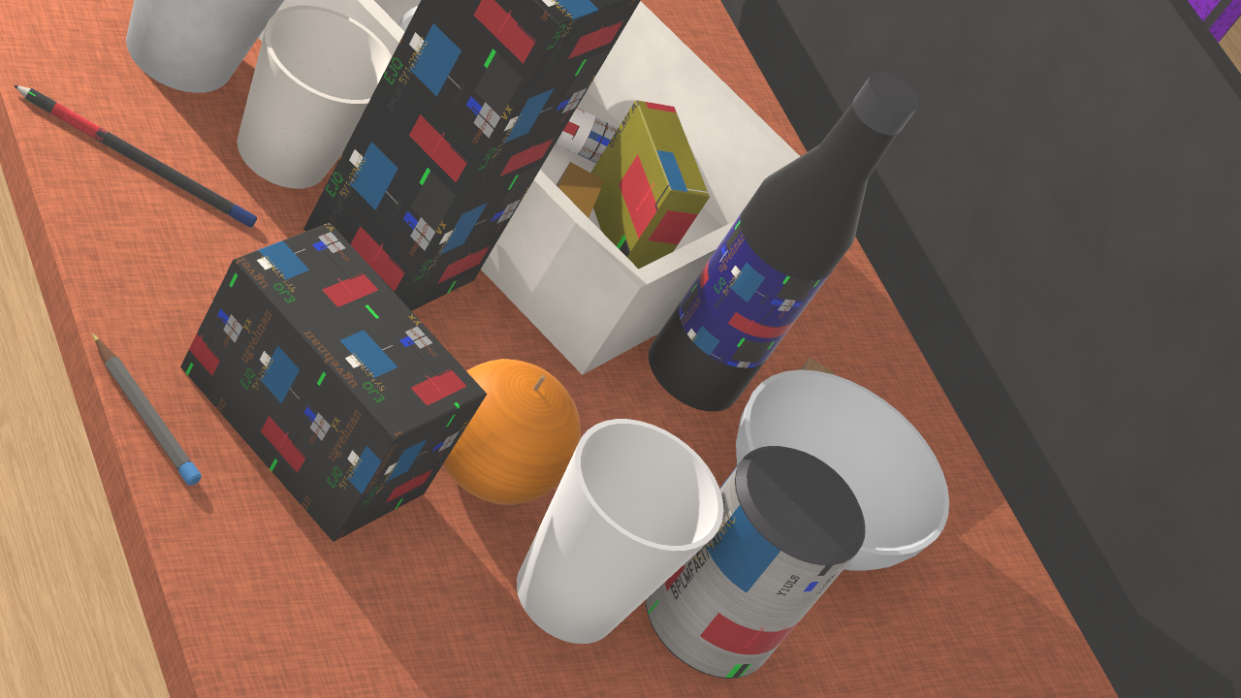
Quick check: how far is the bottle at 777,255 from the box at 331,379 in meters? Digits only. 0.28
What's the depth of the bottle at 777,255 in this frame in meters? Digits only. 1.26
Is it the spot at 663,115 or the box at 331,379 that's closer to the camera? box at 331,379
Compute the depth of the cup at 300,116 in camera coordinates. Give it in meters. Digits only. 1.27
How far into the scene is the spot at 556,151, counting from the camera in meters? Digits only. 1.44
